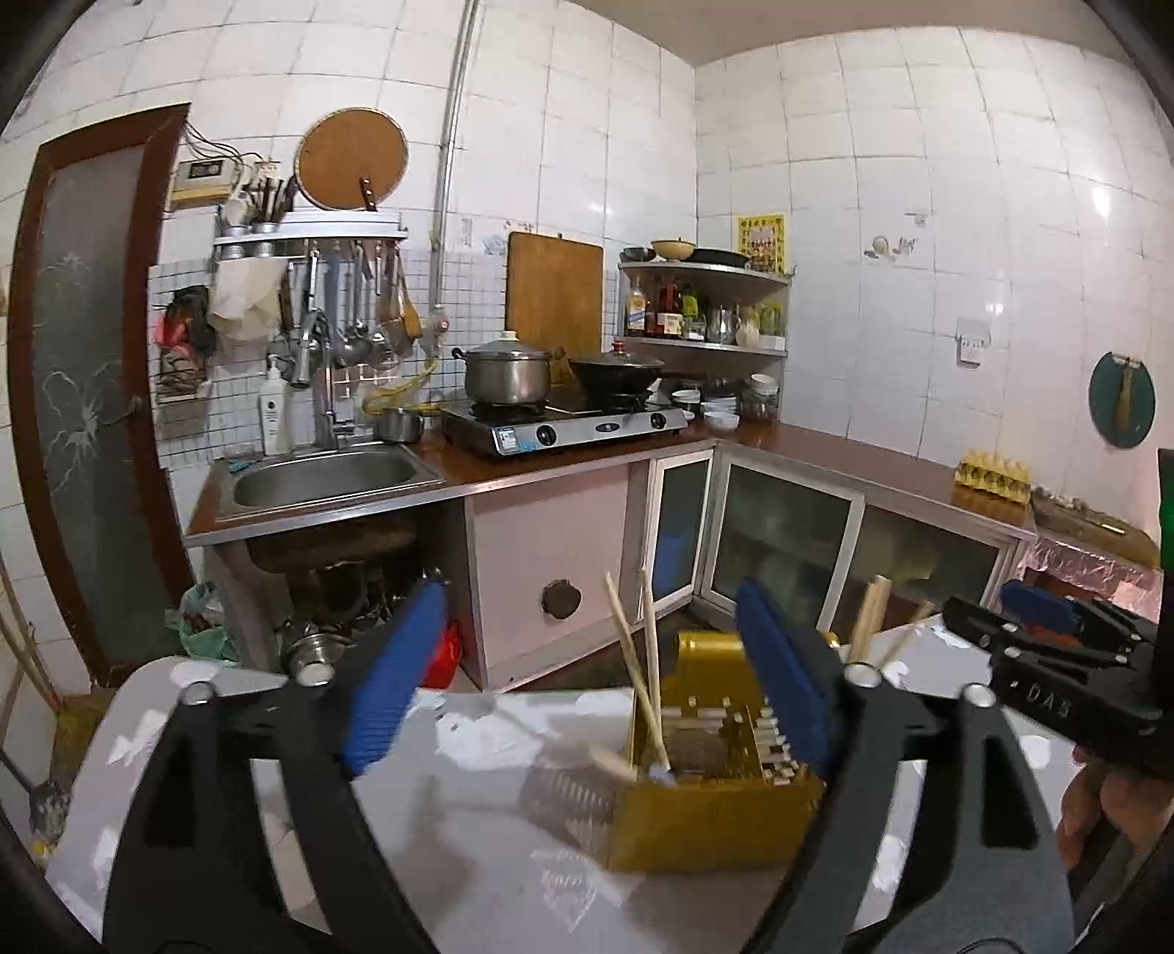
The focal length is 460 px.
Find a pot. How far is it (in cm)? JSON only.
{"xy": [507, 371], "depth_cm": 117.0}
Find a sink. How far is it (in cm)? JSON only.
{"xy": [323, 481], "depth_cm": 93.0}
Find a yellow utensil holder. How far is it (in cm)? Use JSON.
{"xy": [704, 814], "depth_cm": 18.7}
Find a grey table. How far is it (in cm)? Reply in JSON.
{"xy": [469, 830], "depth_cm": 24.0}
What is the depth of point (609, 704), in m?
0.38
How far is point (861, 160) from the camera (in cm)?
131.1
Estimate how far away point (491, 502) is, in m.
1.06
